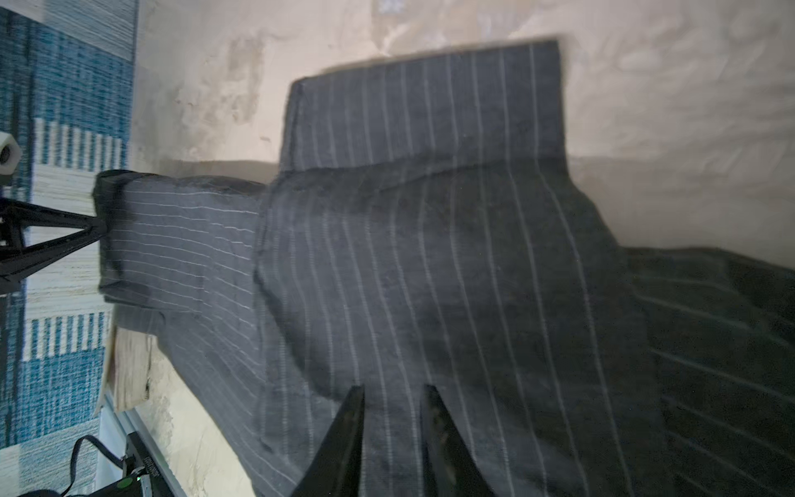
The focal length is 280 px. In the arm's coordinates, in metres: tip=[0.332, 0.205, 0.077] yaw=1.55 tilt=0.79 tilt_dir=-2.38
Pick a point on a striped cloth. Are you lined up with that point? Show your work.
Striped cloth: at (430, 236)
Going straight down, the gripper lands at: (428, 377)
Gap right in the image ≈ 0.005 m
Gap up in the image ≈ 0.055 m
Image right, in the arm's axes = (cos(yaw), sin(yaw)) = (cos(1.55), sin(1.55)) = (0.021, 1.000)
Image up, in the arm's axes = (-sin(yaw), cos(yaw)) = (-1.000, 0.021)
Move = gap right * image right + gap up * image up = 0.005 * (0.021, 1.000) + 0.055 * (-1.000, 0.021) = (-0.055, 0.006) m
Target = tip + move = (0.332, 0.205) + (-0.055, 0.006) = (0.277, 0.211) m
Distance to move = sqrt((-0.055)^2 + 0.006^2) = 0.055 m
Lined up (within 0.02 m)? 0.055 >= 0.02, so no
